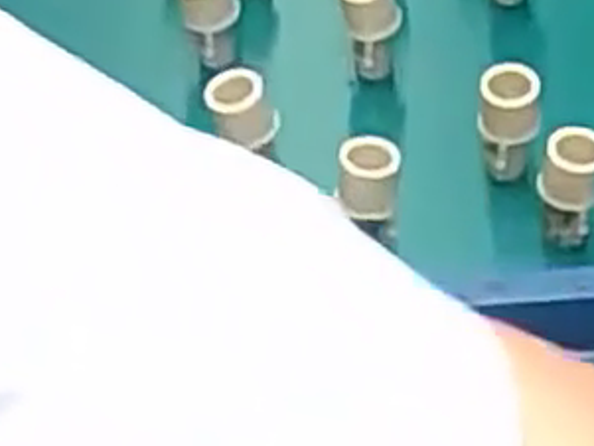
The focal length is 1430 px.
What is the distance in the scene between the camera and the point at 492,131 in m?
0.472

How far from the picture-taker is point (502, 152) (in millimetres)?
481

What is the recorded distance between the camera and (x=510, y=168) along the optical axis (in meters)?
0.495

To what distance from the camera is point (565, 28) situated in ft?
1.781
